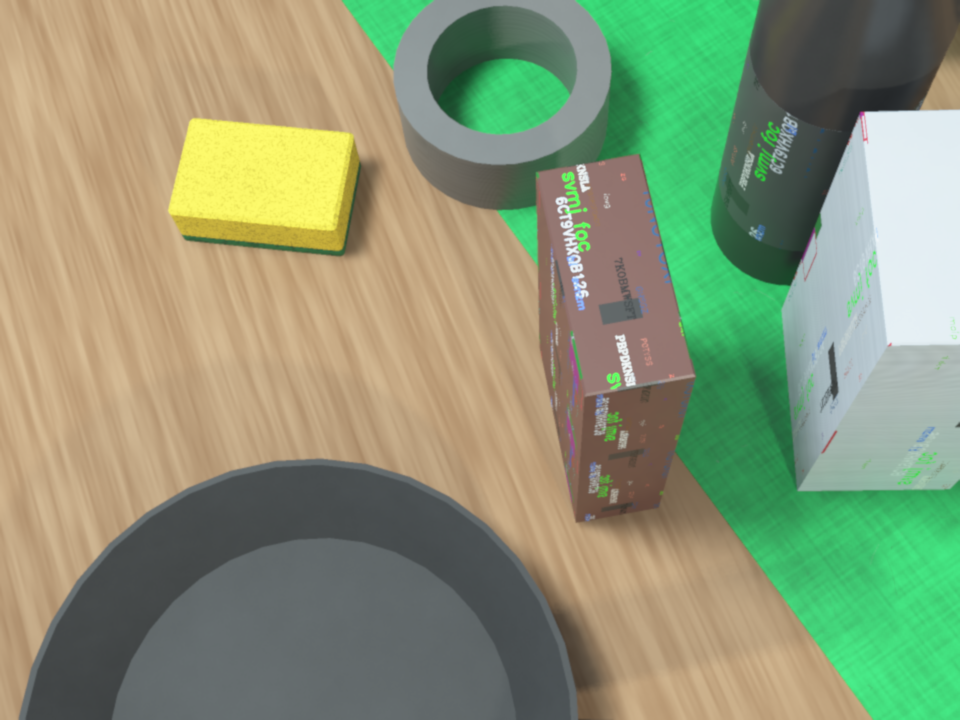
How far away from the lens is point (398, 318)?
0.69 metres

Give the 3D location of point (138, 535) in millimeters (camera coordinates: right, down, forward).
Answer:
(-154, 79, 612)

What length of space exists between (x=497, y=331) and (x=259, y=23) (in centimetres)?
23.1

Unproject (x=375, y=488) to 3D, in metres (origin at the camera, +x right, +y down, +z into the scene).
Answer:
(-0.048, 0.059, 0.620)

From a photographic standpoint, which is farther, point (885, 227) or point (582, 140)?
point (582, 140)

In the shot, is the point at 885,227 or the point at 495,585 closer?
the point at 885,227

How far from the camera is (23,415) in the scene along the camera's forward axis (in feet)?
2.23

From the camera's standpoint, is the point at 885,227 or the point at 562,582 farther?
the point at 562,582

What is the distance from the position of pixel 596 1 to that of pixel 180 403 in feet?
1.04

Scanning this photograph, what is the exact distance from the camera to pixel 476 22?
70.6 cm

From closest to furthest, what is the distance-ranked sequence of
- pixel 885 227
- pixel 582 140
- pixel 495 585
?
pixel 885 227 → pixel 495 585 → pixel 582 140

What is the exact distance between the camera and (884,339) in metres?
0.48

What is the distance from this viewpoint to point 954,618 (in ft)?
2.04

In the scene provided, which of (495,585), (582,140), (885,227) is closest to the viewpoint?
(885,227)

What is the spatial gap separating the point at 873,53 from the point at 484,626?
303mm

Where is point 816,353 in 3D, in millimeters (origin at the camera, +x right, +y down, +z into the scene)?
(148, -3, 595)

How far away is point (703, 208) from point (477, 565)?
226 mm

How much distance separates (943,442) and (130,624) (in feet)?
1.22

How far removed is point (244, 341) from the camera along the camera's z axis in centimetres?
68.9

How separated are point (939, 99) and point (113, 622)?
496mm

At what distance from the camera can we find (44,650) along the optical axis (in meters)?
0.59

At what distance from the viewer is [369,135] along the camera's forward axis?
0.73 m

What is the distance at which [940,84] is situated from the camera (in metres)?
0.72
